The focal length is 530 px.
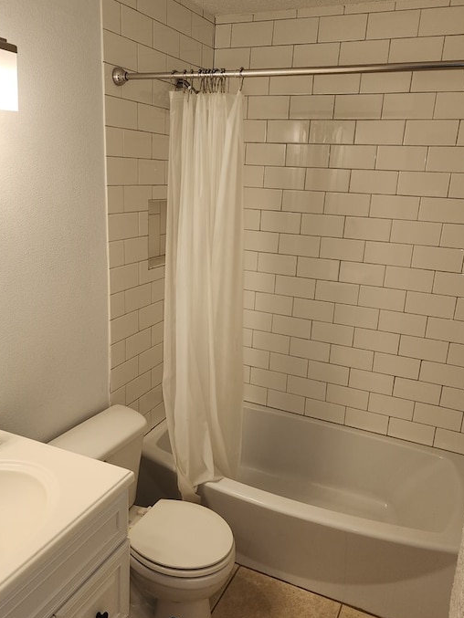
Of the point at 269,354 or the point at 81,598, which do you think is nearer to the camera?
the point at 81,598

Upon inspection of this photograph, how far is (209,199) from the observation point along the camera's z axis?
82.0 inches

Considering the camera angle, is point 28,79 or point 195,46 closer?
point 28,79

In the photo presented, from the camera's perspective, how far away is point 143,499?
255 centimetres

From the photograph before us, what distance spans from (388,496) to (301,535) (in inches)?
29.9

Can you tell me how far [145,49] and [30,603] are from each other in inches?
79.0

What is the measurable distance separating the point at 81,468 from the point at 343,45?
2202mm

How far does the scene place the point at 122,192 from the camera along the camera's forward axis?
85.1 inches

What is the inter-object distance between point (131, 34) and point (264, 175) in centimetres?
99

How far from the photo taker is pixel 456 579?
1275 millimetres

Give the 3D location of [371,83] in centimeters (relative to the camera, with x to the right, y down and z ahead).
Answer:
(64, -105, 249)

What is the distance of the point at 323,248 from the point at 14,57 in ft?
5.65

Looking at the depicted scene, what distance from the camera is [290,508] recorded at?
219 cm

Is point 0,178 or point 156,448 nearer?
point 0,178

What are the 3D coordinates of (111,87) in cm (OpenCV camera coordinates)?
(-46, -85, 201)

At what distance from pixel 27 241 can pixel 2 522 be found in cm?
86

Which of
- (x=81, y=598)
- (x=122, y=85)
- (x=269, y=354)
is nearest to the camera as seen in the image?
(x=81, y=598)

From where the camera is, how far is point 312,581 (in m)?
2.27

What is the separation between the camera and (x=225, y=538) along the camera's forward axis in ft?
6.41

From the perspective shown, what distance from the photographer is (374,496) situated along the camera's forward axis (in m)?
2.80

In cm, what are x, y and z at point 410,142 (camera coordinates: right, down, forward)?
(82, -77, 248)

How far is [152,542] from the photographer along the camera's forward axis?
1.91m

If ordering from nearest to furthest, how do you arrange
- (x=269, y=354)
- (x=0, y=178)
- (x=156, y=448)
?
1. (x=0, y=178)
2. (x=156, y=448)
3. (x=269, y=354)
